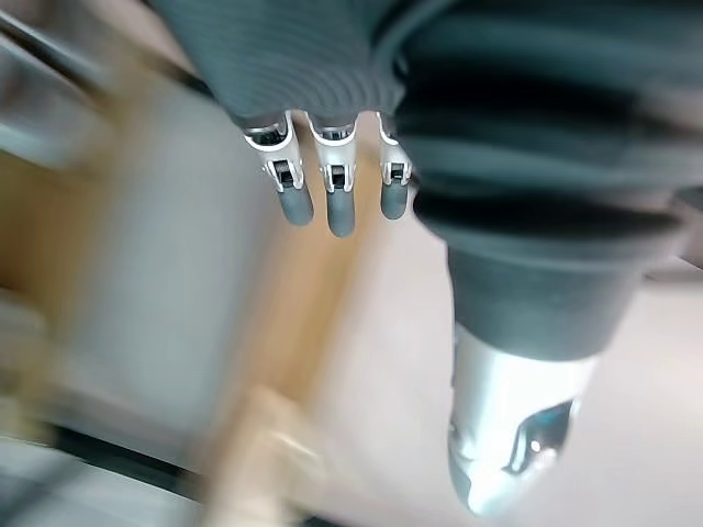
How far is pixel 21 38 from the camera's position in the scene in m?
0.303

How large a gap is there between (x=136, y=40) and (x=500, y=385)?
0.588m

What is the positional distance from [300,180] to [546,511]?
25.63 inches

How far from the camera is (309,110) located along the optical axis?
7.5 cm

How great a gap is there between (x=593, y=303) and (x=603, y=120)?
0.091 feet

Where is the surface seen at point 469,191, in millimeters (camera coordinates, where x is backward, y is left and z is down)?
(-54, -18, -13)

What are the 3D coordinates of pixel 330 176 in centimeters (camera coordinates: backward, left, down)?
(-15.0, 1.4, -4.4)

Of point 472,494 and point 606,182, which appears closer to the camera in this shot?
point 606,182

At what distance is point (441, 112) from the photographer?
0.161 ft

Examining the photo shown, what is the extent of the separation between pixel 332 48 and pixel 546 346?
2.49 inches

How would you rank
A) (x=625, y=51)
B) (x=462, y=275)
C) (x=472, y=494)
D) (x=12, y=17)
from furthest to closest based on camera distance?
1. (x=12, y=17)
2. (x=472, y=494)
3. (x=462, y=275)
4. (x=625, y=51)

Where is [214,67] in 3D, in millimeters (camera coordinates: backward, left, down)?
(-64, 28, -39)

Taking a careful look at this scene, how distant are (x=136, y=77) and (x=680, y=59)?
57.0cm

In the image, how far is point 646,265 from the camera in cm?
5.8

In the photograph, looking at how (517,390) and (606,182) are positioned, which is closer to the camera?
(606,182)

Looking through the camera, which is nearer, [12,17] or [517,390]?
[517,390]

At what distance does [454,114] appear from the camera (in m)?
0.048

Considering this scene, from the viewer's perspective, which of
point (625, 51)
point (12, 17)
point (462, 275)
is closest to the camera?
point (625, 51)

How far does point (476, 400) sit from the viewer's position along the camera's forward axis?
0.242 ft

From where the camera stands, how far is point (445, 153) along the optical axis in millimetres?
52

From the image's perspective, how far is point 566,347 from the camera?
0.059 m

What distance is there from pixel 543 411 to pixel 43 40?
0.498 metres

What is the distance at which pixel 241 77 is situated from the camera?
6.6cm
